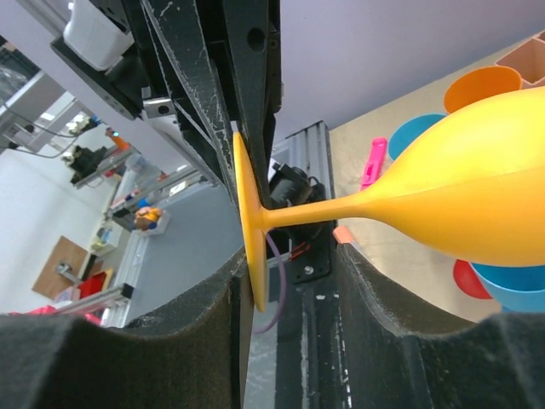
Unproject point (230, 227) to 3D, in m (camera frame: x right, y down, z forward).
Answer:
(-0.087, 0.048, 0.788)

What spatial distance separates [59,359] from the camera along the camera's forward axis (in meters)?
0.033

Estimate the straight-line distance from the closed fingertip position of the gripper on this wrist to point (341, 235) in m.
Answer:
0.457

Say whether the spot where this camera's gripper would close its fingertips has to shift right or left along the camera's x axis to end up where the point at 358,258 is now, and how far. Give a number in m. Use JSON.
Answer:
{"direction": "right", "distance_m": 0.018}

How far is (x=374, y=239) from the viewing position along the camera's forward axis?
569mm

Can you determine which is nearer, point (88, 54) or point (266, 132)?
point (266, 132)

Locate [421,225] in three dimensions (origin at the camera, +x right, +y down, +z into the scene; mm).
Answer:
(59, 8, 142)

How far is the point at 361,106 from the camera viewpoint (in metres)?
0.791

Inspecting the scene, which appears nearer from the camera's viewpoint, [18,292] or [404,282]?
[404,282]

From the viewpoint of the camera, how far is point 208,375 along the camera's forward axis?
0.066 m

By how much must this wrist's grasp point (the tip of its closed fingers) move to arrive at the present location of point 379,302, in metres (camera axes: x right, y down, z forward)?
(0.015, 0.005, -0.066)

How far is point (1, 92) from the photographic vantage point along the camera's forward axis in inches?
104.98

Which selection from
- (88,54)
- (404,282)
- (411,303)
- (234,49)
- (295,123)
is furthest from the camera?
(295,123)

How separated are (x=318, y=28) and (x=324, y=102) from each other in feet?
0.522

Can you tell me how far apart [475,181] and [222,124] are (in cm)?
10.3

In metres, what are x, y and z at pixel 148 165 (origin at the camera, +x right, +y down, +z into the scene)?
(-0.428, -0.134, 1.323)

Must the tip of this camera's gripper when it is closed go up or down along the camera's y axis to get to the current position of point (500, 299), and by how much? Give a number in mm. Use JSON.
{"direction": "down", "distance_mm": 62}

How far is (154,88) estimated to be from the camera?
0.207 meters

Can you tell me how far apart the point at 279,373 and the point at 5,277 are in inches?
98.59

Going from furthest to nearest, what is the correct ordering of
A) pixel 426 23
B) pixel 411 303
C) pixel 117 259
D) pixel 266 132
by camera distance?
pixel 117 259 > pixel 426 23 > pixel 266 132 > pixel 411 303

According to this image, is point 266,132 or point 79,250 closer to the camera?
point 266,132

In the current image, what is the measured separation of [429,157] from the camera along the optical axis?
0.451 ft

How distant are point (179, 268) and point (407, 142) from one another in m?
0.560

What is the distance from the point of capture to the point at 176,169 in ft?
3.869

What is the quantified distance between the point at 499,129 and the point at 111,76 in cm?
47.1

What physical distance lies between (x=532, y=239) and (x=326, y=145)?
0.665 meters

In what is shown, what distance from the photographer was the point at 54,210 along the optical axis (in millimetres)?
2831
